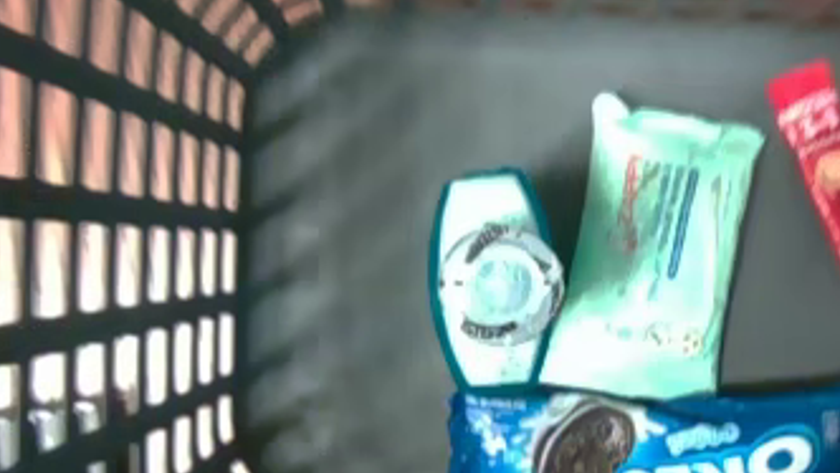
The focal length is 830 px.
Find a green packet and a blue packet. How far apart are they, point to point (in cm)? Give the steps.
Green packet: at (636, 342), depth ≈ 36.6 cm
Blue packet: at (568, 454), depth ≈ 35.9 cm
Difference in the image plane ≈ 5.7 cm
Depth difference = 36.6 - 35.9 = 0.7 cm
Distance = √(difference in the image plane² + depth difference²) = √(5.7² + 0.7²) = 5.7 cm
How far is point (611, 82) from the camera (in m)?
0.386
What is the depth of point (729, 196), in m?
0.368
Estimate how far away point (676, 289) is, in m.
0.366
